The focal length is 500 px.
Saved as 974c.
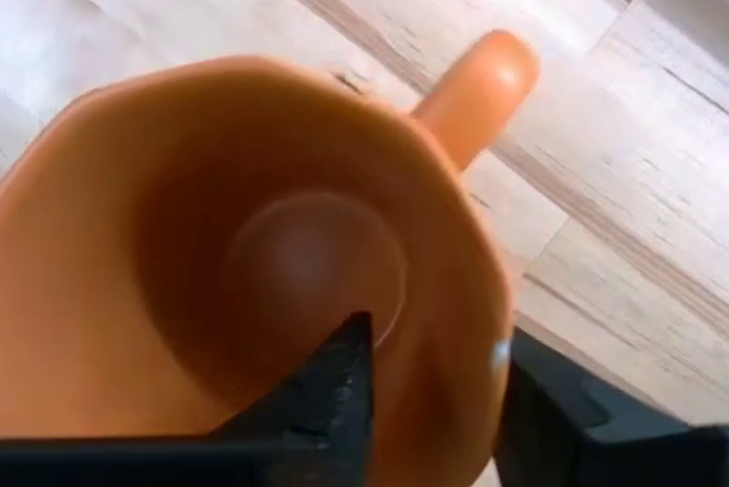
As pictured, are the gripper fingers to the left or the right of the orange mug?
Right.
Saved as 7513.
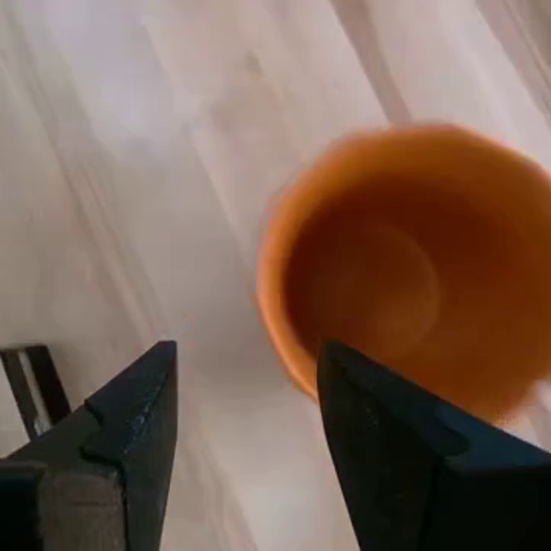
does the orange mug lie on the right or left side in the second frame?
Right.
